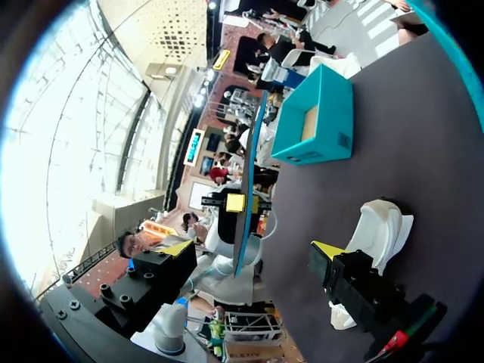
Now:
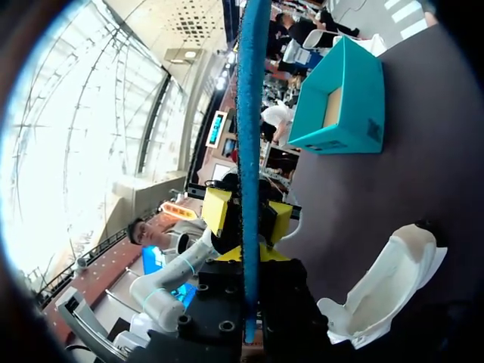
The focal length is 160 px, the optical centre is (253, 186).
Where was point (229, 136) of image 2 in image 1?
[207, 154]
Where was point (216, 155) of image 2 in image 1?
[194, 173]
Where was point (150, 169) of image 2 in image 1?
[129, 186]
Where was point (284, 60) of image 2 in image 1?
[263, 78]
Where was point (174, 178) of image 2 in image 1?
[152, 196]
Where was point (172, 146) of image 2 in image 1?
[150, 164]
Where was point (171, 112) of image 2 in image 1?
[150, 129]
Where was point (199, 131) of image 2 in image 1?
[177, 149]
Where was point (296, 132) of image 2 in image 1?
[277, 146]
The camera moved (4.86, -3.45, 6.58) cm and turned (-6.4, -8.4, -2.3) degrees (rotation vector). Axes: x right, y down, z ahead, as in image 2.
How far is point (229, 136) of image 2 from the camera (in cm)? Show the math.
In image 1: (207, 154)
Lens distortion: small
Without the rotation = (207, 154) rotated by (6.4, 8.4, 2.3) degrees = (232, 135)
Disparity in x = 232 − 229 = 3 px, too small to triangulate
Estimated depth ≈ 714.1 cm
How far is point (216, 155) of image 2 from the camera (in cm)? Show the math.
In image 1: (194, 173)
Lens distortion: small
Without the rotation = (194, 173) rotated by (6.4, 8.4, 2.3) degrees = (220, 154)
Disparity in x = 220 − 216 = 4 px, too small to triangulate
Estimated depth ≈ 721.6 cm
